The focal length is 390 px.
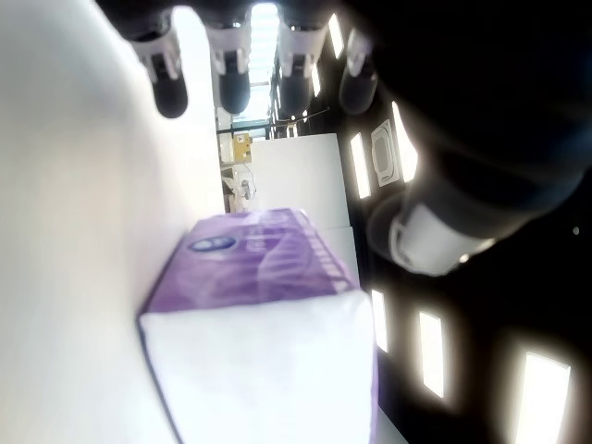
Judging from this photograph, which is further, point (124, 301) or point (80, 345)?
point (124, 301)

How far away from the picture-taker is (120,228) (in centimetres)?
9.7

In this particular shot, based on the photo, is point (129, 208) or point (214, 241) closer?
point (129, 208)

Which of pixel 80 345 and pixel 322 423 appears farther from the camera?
pixel 322 423

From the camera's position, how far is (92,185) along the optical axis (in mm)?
79

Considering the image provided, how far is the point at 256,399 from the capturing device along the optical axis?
3.98 inches

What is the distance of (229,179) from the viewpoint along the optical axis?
5.742 metres

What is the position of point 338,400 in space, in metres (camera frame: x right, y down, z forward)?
(0.013, 0.052, 0.105)

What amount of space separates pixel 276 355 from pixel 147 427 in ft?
0.137

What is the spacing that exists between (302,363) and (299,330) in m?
0.011

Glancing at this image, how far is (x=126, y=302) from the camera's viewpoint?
92 millimetres

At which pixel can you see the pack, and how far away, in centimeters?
(260,324), 9.5 centimeters

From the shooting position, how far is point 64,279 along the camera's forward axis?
2.35 inches

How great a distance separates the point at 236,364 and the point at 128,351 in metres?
0.029

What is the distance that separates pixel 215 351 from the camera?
3.76 inches

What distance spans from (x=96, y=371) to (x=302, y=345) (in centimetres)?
5.3

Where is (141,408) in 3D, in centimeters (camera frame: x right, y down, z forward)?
(-4.0, 4.9, 8.6)

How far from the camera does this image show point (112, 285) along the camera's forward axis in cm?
8.4
